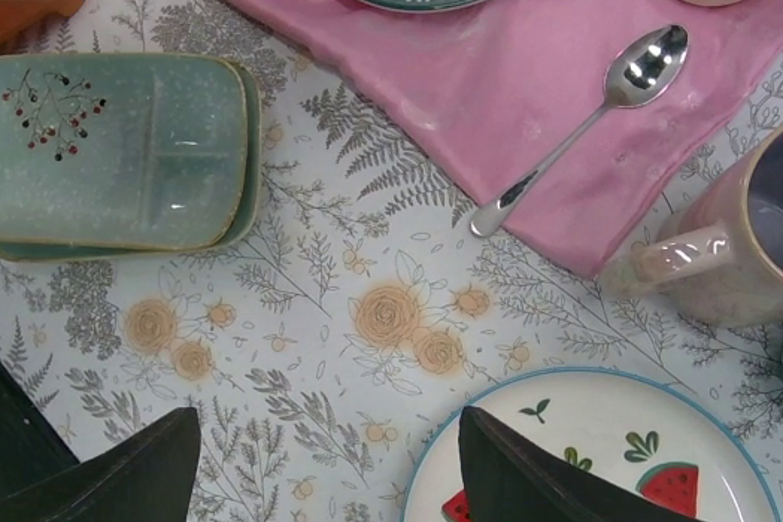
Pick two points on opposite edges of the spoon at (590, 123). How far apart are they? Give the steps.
Actual size ≈ 17.1 cm
Endpoints: (477, 237), (685, 29)
Size in pixels = √((685 − 477)² + (237 − 29)²) = 294 px
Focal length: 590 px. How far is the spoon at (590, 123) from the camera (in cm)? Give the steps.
Distance = focal length × actual size / size in pixels = 590 × 17.1 / 294 = 34.3 cm
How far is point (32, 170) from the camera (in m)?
0.419
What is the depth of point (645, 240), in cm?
36.1
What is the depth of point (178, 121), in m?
0.406
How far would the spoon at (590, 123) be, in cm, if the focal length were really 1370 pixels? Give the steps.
Distance = focal length × actual size / size in pixels = 1370 × 17.1 / 294 = 79.7 cm
